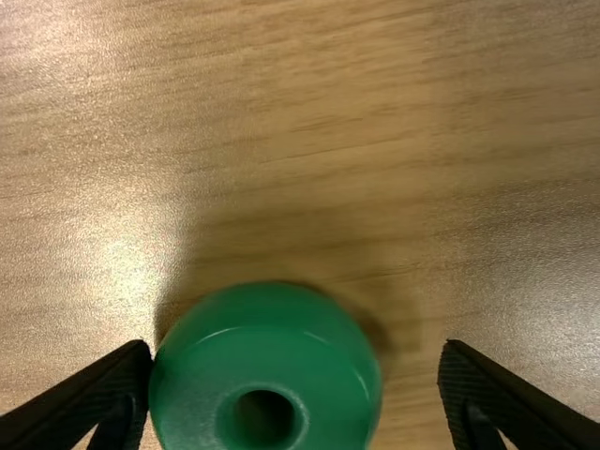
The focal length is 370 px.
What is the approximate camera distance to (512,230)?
9.6cm

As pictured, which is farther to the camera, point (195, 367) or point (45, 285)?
point (45, 285)

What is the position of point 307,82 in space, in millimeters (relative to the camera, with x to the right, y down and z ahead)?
(3, -35, 87)

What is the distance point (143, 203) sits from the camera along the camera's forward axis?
0.308ft

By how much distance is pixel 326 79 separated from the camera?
0.285 ft

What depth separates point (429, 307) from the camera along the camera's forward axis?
101 millimetres

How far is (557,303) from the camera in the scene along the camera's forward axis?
0.101 m

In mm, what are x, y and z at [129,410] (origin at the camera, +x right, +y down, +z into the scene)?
(-38, 43, 84)

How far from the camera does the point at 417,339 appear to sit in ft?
0.340

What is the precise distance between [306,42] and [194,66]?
0.027 m

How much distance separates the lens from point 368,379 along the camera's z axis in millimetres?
83

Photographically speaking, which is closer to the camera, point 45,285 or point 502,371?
point 502,371

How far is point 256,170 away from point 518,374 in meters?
0.097

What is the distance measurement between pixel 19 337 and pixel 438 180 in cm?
12.4

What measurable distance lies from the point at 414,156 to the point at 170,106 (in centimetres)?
6.2

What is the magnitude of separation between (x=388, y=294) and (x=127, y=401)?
7.0 centimetres

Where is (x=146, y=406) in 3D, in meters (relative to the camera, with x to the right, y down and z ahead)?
(-0.037, 0.045, 0.091)

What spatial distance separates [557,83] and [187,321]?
0.344ft

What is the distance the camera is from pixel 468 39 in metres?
0.085

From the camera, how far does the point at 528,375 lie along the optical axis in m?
0.107

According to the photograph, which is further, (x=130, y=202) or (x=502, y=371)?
(x=130, y=202)
